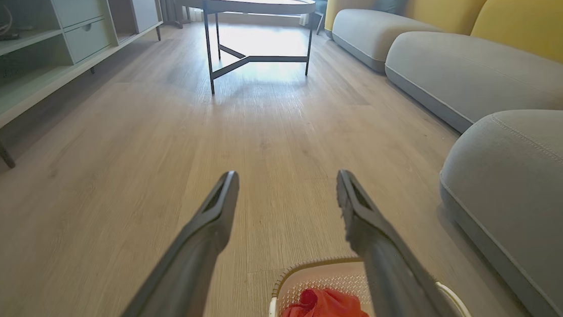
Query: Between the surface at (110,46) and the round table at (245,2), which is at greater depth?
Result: surface at (110,46)
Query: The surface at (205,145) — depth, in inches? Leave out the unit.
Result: 39.7
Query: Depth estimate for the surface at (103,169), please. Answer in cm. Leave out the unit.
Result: 86.6
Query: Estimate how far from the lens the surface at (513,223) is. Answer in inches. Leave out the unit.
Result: 19.4
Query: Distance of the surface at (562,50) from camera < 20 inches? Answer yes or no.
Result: no
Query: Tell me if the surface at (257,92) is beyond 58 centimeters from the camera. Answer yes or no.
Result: yes
